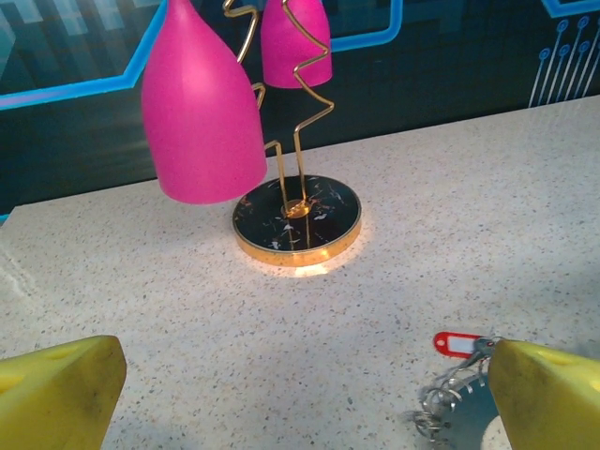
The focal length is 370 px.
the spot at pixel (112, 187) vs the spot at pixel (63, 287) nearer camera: the spot at pixel (63, 287)
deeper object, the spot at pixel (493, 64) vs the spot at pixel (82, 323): the spot at pixel (493, 64)
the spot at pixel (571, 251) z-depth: 37.3 centimetres
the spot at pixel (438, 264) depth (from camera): 37.7 centimetres
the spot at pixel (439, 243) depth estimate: 40.1 centimetres
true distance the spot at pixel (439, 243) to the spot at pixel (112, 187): 47.9 centimetres
